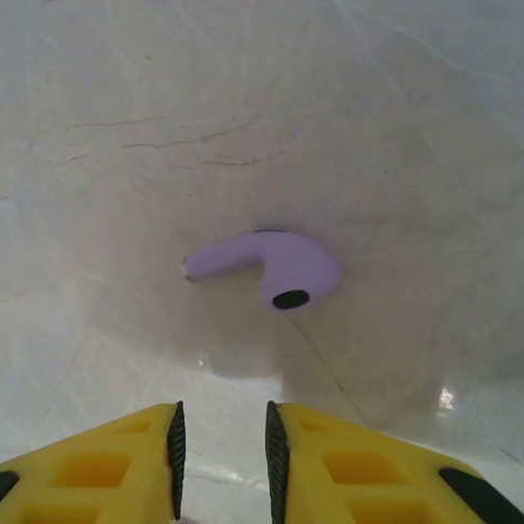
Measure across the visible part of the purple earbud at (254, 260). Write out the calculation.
True size ≈ 2.8 cm
Endpoints: (210, 245), (335, 287)
Size in pixels = √((335 − 210)² + (287 − 245)²) = 132 px
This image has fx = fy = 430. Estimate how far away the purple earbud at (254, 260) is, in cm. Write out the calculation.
Distance from the camera = focal length × true size ÷ size in pixels = 430 × 2.8 ÷ 132 = 9.1 cm
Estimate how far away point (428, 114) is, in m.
0.072
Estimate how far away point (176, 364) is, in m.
0.107
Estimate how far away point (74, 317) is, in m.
0.114
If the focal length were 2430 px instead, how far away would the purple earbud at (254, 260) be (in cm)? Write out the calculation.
Distance from the camera = focal length × true size ÷ size in pixels = 2430 × 2.8 ÷ 132 = 51.5 cm
